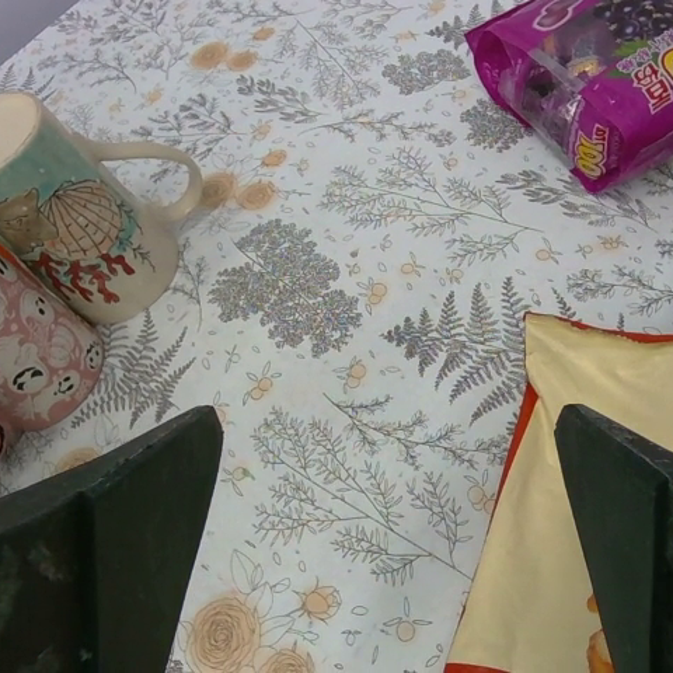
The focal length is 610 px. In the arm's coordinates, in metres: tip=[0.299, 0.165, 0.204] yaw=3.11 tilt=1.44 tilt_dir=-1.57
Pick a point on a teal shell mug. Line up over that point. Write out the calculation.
Teal shell mug: pixel (51, 211)
Where the gripper would land: (470, 574)
Offset right in the image ≈ -0.223 m
Offset up in the image ≈ 0.192 m
Image right, in the arm's axes = (cos(yaw), sin(yaw)) = (cos(3.11), sin(3.11)) = (-1.000, 0.032)
Image up, in the arm's axes = (-sin(yaw), cos(yaw)) = (-0.032, -1.000)
Move = offset right * image right + offset up * image up = -0.223 * (-1.000, 0.032) + 0.192 * (-0.032, -1.000) = (0.217, -0.199) m
New position = tip + move = (0.299, 0.165) + (0.217, -0.199) = (0.516, -0.034) m
Length of the move = sqrt(0.217^2 + (-0.199)^2) = 0.294 m
Lined up already (within 0.02 m)? 0.294 >= 0.02, so no
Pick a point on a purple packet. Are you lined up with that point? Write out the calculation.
Purple packet: pixel (633, 70)
Where the gripper would land: (470, 574)
Offset right in the image ≈ 0.120 m
Offset up in the image ≈ 0.255 m
Image right, in the arm's axes = (cos(yaw), sin(yaw)) = (cos(3.11), sin(3.11)) = (-1.000, 0.032)
Image up, in the arm's axes = (-sin(yaw), cos(yaw)) = (-0.032, -1.000)
Move = offset right * image right + offset up * image up = 0.120 * (-1.000, 0.032) + 0.255 * (-0.032, -1.000) = (-0.128, -0.251) m
New position = tip + move = (0.299, 0.165) + (-0.128, -0.251) = (0.171, -0.086) m
Length of the move = sqrt((-0.128)^2 + (-0.251)^2) = 0.282 m
Lined up (within 0.02 m)? 0.282 >= 0.02, so no
